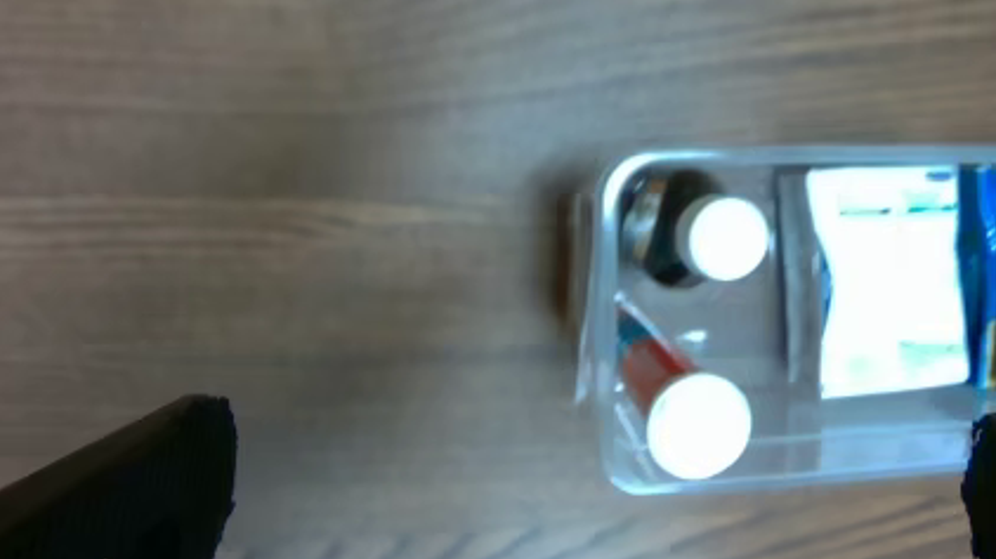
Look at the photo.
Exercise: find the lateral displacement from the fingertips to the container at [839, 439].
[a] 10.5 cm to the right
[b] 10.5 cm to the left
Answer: a
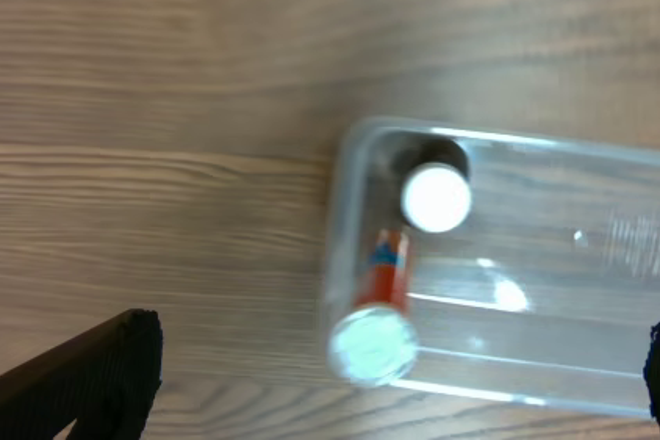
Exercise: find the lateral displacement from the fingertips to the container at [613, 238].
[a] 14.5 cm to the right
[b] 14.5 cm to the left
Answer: a
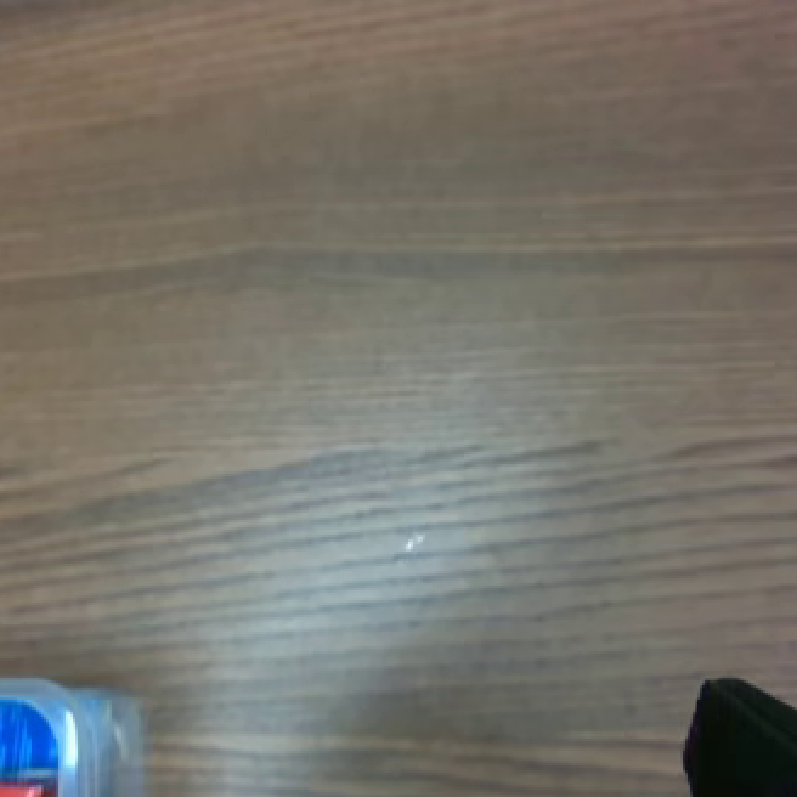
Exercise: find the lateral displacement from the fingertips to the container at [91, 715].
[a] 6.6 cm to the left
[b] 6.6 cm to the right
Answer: a
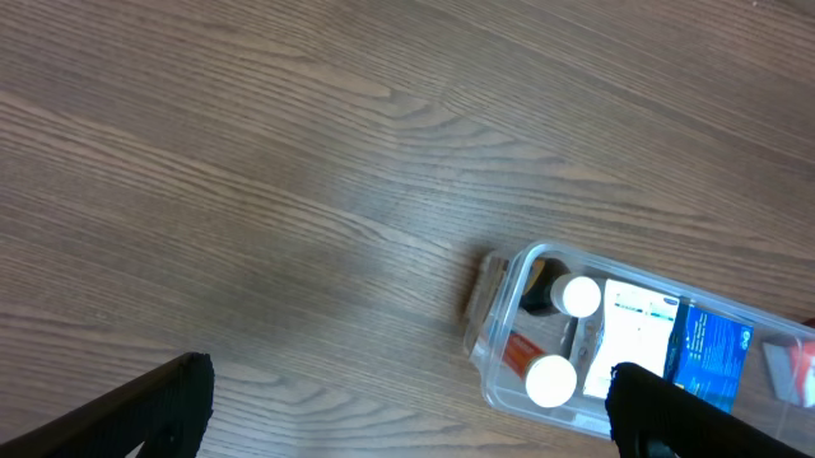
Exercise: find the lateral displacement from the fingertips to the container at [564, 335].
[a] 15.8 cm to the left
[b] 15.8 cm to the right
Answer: b
